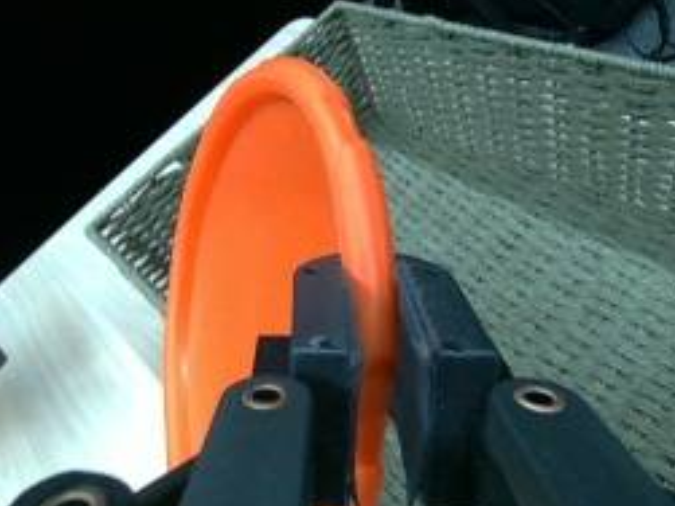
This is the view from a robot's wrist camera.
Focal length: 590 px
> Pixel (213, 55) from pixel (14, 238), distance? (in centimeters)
55.6 cm
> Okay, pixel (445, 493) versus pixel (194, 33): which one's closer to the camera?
Pixel (445, 493)
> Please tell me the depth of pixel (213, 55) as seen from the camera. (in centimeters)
125.3 cm
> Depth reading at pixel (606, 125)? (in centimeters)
34.8 cm
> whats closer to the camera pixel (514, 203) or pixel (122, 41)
Pixel (514, 203)
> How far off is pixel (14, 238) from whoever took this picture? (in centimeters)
108.0 cm
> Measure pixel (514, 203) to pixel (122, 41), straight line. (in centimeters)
93.7 cm
